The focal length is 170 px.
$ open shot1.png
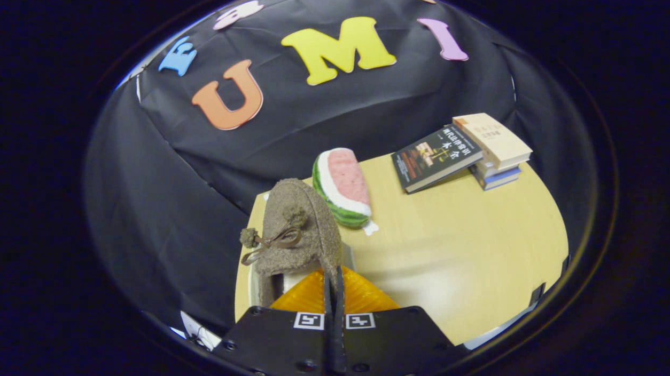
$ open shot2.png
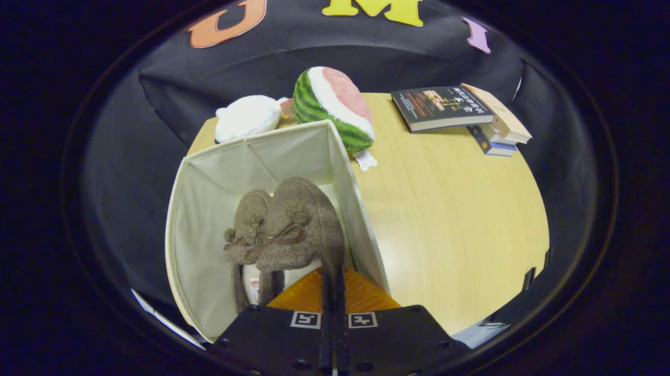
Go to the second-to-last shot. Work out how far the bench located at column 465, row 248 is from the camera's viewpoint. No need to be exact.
roughly 296 millimetres
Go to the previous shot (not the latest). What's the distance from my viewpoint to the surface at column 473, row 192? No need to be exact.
roughly 386 millimetres
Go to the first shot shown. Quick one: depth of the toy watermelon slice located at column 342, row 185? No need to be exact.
roughly 442 millimetres
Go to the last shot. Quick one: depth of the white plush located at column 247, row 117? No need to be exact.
roughly 291 millimetres
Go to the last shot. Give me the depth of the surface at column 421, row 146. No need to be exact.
roughly 359 millimetres
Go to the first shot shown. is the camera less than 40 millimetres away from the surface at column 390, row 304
nope
